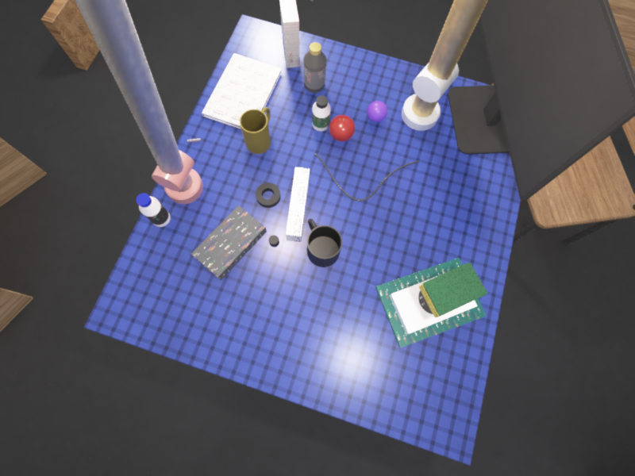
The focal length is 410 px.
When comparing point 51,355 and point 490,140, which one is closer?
point 490,140

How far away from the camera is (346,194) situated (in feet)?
3.54

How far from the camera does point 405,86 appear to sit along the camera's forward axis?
1.20 m

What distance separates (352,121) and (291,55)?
27.5cm

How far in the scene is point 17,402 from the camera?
1.74 m

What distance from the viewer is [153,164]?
6.892ft

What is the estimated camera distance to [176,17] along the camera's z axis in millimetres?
2403

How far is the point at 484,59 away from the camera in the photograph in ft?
7.76

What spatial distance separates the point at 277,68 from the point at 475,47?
1.71 metres

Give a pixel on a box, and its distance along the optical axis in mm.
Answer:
(290, 32), 1081 mm

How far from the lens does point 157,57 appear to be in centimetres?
230.9

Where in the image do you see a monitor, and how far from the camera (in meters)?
(545, 86), 0.856 meters

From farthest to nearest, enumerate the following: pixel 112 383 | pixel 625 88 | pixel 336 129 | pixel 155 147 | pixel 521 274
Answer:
pixel 521 274 → pixel 112 383 → pixel 336 129 → pixel 155 147 → pixel 625 88

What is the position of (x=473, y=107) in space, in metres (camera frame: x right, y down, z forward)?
(0.445, -0.373, 1.166)

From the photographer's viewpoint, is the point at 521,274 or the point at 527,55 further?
the point at 521,274

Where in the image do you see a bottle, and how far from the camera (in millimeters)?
[321, 113], 1068 millimeters

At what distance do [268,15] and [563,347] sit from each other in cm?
237.5

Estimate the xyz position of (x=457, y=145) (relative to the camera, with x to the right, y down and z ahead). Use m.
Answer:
(0.389, -0.257, 1.133)

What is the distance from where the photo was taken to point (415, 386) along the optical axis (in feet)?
3.07

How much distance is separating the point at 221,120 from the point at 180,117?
1.20 meters
